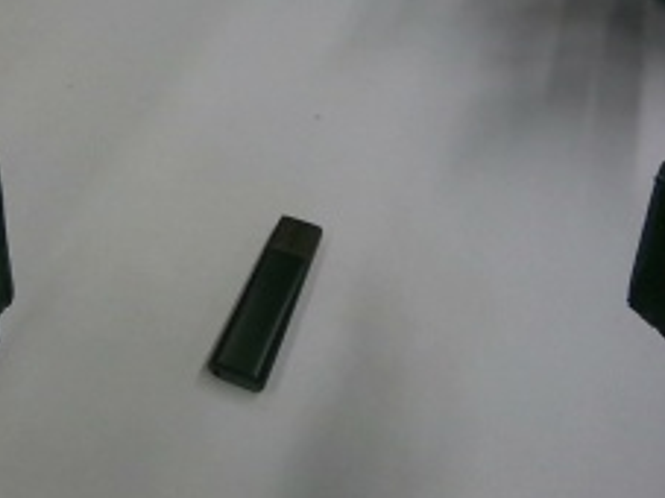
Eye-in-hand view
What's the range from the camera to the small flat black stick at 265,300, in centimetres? 20.3 centimetres
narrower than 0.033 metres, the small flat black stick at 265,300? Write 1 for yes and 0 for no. 1
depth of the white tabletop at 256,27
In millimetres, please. 308 millimetres
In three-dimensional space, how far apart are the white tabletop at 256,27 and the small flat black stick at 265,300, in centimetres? 15.1 centimetres
